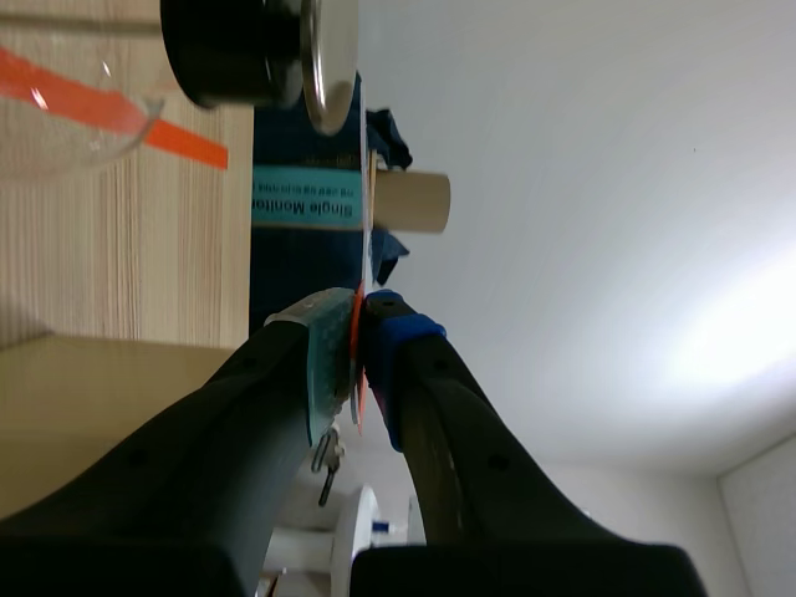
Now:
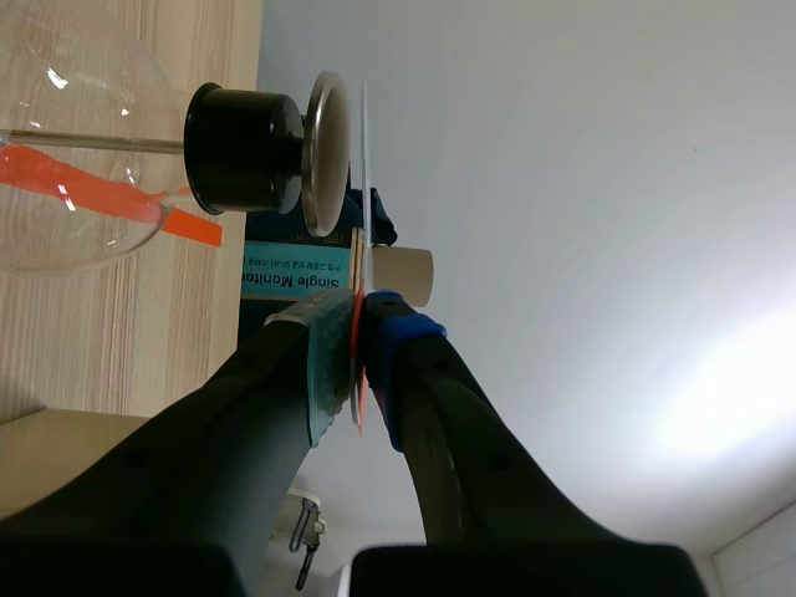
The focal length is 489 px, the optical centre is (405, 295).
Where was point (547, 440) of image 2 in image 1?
[562, 370]
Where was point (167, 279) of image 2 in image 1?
[172, 202]
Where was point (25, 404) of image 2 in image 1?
[31, 328]
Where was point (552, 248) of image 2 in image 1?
[574, 174]
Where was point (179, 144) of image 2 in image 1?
[157, 23]
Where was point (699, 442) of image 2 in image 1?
[714, 372]
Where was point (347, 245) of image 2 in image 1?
[359, 170]
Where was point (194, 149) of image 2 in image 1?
[174, 26]
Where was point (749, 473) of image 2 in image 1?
[762, 402]
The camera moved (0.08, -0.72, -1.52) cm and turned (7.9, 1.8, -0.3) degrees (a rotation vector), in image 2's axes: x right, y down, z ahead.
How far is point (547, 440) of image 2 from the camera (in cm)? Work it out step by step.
In image 1: (562, 370)
Lens distortion: small
Corrected for the turn = (562, 370) rotated by (-7.9, -1.8, 0.3) degrees = (549, 441)
Shift in x = 549 − 547 = 2 px, too small to triangulate
Depth ≈ 171.5 cm
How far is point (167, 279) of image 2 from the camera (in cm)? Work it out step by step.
In image 1: (172, 202)
Lens distortion: small
Corrected for the turn = (172, 202) rotated by (-7.9, -1.8, 0.3) degrees = (157, 268)
Shift in y = 268 − 279 = -11 px
Pixels from centre = 268 − 295 = -27 px
Depth = (focal length × move down − pixels from centre × move ahead) ÷ shift = (489 × (-0.72) − (-27) × (-1.52)) ÷ (-11) = (-352.08 − 41.04) ÷ (-11) = -393.12 ÷ (-11) = 35.7 cm
